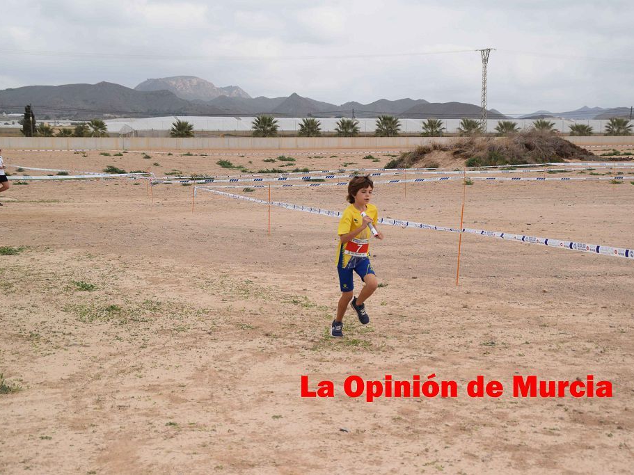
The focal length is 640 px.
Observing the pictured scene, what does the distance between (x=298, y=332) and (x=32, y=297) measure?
3.94 m

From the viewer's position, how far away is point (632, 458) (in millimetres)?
4283

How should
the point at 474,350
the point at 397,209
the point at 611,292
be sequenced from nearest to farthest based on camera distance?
1. the point at 474,350
2. the point at 611,292
3. the point at 397,209

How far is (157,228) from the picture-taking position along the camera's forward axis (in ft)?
49.2

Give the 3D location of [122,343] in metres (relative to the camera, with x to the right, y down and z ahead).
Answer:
(-2.07, 1.13, 6.84)

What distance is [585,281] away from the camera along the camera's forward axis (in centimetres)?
952

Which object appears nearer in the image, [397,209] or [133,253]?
[133,253]

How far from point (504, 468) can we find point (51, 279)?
7.74 metres

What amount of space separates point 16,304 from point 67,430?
415cm

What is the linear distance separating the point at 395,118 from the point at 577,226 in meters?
59.0

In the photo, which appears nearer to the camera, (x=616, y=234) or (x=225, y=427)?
(x=225, y=427)

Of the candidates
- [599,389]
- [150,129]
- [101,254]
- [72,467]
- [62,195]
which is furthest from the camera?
[150,129]

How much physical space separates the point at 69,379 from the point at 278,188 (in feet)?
62.0

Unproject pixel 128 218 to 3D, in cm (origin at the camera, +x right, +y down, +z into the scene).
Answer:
(-497, -51, 1692)

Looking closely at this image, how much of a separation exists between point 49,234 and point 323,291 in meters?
7.68

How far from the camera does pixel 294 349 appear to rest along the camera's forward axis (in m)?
6.67

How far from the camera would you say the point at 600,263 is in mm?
10751

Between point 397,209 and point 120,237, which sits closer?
point 120,237

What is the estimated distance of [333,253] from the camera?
12.0m

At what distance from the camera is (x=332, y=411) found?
5135 mm

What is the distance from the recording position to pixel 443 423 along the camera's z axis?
488 cm

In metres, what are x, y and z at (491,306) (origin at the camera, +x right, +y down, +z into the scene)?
(2.27, 0.89, 8.23)

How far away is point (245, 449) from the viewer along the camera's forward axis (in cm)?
448
